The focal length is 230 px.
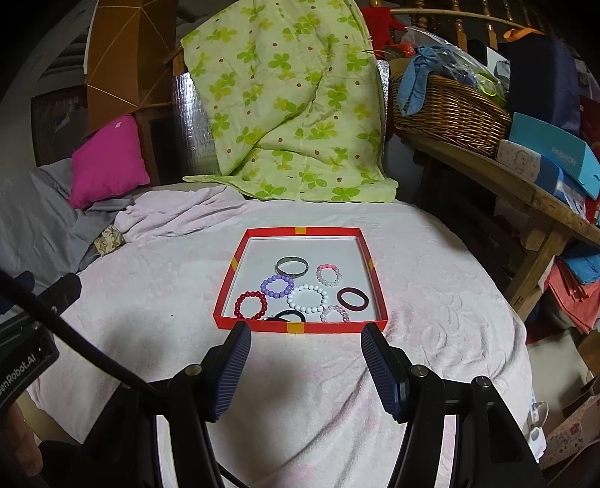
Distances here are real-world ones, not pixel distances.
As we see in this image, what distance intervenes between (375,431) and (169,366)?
0.304 m

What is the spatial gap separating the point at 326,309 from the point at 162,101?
116.8 cm

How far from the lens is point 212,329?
34.5cm

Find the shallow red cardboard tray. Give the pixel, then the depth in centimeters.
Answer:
(300,327), 32.6 centimeters

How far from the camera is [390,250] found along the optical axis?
506 millimetres

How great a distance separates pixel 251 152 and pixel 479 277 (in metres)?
0.937

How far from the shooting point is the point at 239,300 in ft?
1.243

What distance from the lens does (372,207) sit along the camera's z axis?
2.326ft

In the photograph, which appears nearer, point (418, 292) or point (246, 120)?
point (418, 292)

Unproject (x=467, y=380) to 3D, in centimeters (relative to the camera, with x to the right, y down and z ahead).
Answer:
(24.7, 17.5, 25.2)

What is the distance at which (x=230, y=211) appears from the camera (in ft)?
2.211

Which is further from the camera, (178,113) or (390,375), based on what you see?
(178,113)

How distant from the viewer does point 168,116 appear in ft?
2.679

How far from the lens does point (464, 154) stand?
0.446 metres

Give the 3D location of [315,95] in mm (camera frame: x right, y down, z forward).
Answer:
(49, -707, 772)

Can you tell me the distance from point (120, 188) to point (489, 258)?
4.634ft

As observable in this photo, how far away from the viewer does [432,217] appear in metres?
0.661

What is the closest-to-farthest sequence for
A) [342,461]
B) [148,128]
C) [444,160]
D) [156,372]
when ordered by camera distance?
[342,461] < [156,372] < [444,160] < [148,128]
